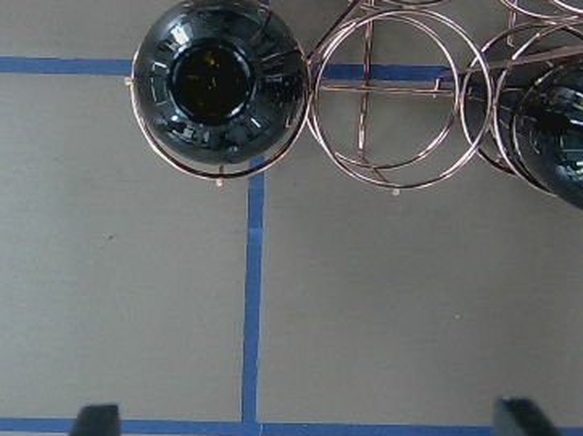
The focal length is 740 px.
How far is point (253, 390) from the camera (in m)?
0.49
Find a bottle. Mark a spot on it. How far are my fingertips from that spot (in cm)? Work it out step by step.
Where the fingertips would meet: at (304, 429), depth: about 16.0 cm
Bottle: at (221, 74), depth: about 21.1 cm
Forward = object depth - fingertip depth = 21.1 - 16.0 = 5.1 cm
Right of the fingertips: about -2.0 cm
Down from the fingertips: about -8.1 cm
Straight-line distance = sqrt(forward^2 + right^2 + down^2) = sqrt(5.1^2 + (-2.0)^2 + (-8.1)^2) = 9.8 cm
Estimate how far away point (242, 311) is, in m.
0.49
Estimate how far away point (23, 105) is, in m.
0.47
